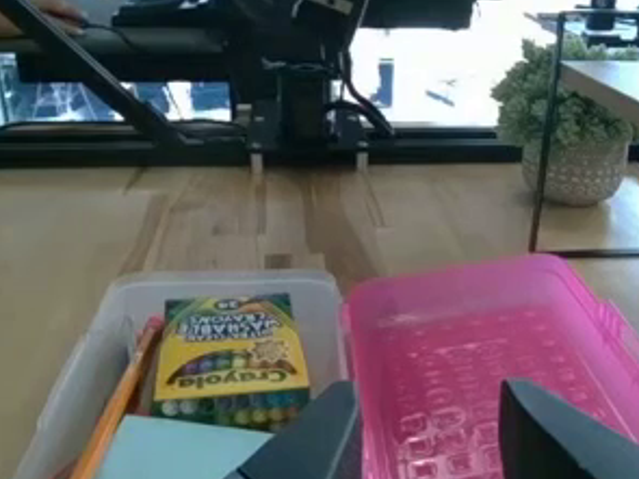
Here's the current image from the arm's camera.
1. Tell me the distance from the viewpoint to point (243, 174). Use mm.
705
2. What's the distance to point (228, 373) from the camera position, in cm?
33.5
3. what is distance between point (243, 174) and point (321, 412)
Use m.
0.625
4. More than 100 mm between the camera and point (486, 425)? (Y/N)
Y
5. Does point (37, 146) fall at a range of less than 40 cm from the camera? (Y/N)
N
